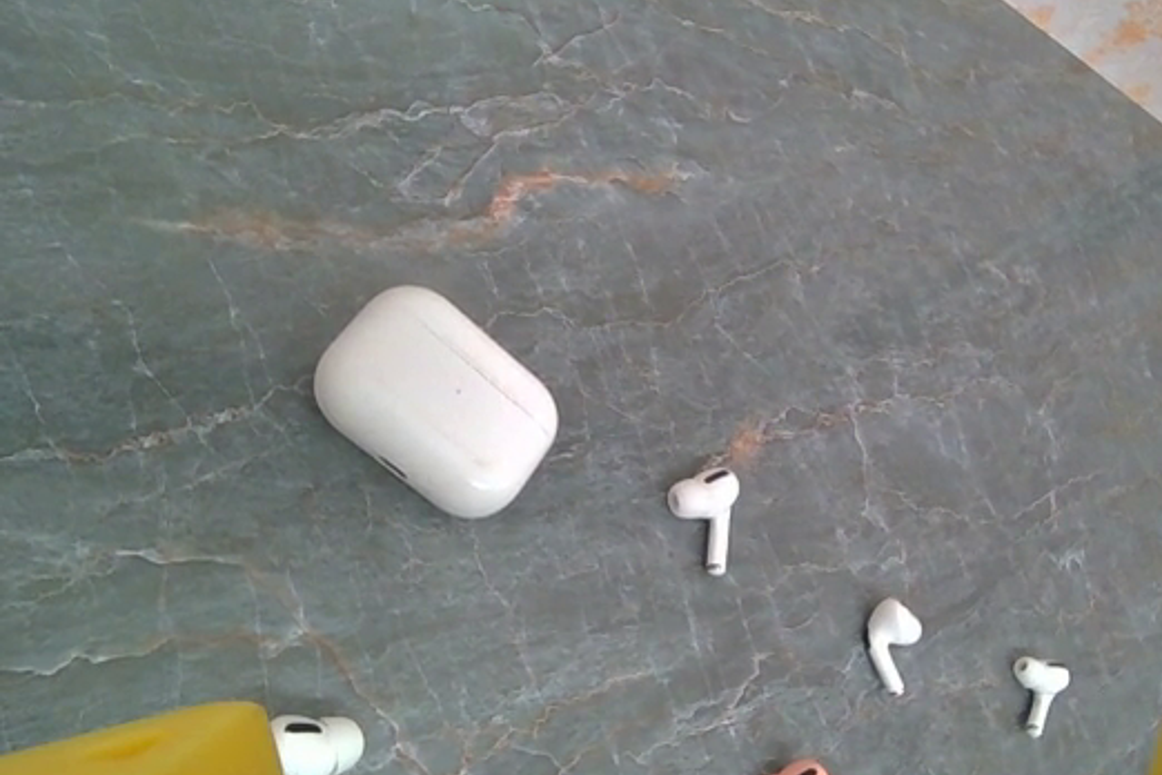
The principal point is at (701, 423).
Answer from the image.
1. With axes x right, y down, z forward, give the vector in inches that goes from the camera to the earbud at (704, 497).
(0.0, 0.9, 10.8)
